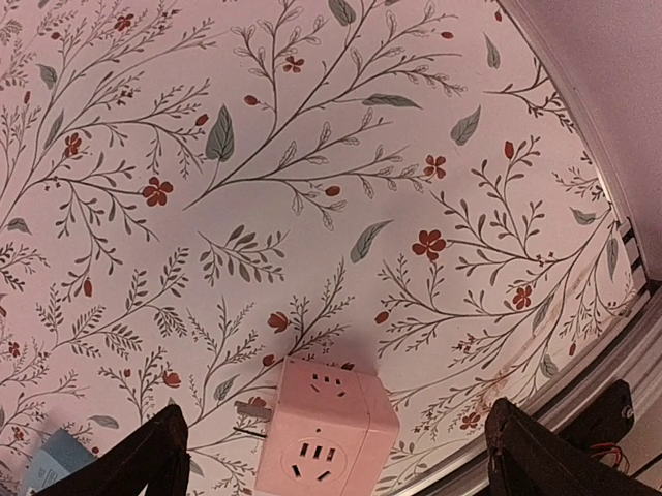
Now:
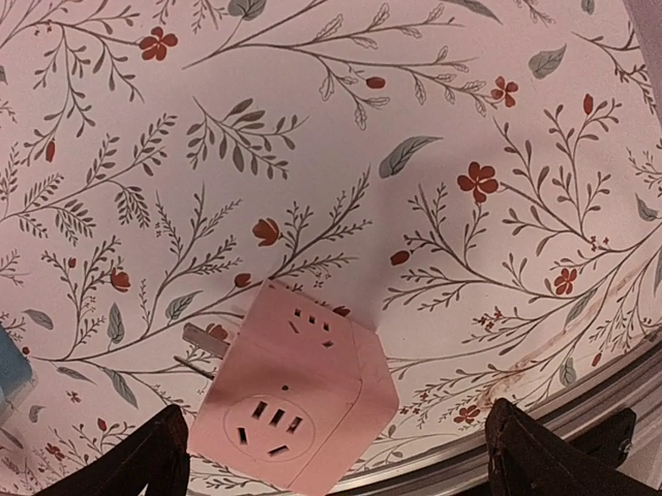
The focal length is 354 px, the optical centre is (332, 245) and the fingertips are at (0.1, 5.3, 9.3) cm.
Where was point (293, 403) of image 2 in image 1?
[326, 439]
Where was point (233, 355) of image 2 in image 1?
[277, 417]
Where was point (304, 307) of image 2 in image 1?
[319, 371]
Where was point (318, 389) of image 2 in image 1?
[341, 426]
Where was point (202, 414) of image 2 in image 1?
[264, 463]
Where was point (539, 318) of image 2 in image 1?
[508, 332]
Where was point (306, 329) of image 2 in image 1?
[324, 387]
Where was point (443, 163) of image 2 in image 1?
[398, 239]
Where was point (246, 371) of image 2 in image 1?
[288, 425]
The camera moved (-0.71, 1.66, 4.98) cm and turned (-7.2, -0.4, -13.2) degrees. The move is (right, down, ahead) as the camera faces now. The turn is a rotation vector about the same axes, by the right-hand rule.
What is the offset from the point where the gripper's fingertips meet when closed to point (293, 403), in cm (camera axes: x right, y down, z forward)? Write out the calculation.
Match in image 1: (326, 439)
Lens distortion: too large to triangulate
Depth by eye ≈ 10.3 cm
Right of the camera ≈ -1.2 cm
Down from the camera ≈ 5.0 cm
Offset = (right, down, depth) − fingertips = (-1.2, 5.0, 10.3) − (0.1, 5.3, 9.3) = (-1.3, -0.3, 1.0) cm
Between the fingers? maybe
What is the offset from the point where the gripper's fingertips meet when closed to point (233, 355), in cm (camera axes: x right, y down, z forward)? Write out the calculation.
Match in image 1: (277, 417)
Lens distortion: too large to triangulate
Depth by eye ≈ 10.0 cm
Right of the camera ≈ -3.0 cm
Down from the camera ≈ 3.3 cm
Offset = (right, down, depth) − fingertips = (-3.0, 3.3, 10.0) − (0.1, 5.3, 9.3) = (-3.1, -2.0, 0.7) cm
Between the fingers? maybe
